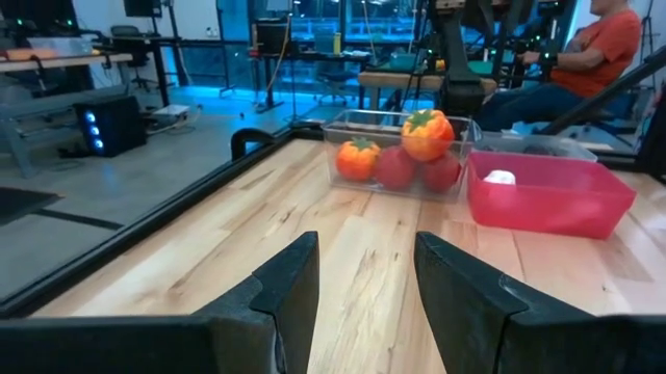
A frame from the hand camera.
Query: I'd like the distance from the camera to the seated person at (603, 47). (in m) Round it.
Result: 1.88
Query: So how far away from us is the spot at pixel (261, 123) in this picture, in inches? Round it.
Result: 161
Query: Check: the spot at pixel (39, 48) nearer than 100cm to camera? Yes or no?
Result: No
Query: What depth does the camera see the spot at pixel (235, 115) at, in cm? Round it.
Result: 449
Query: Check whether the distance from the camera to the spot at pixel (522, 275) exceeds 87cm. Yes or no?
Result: No
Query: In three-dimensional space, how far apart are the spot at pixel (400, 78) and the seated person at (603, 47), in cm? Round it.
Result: 116
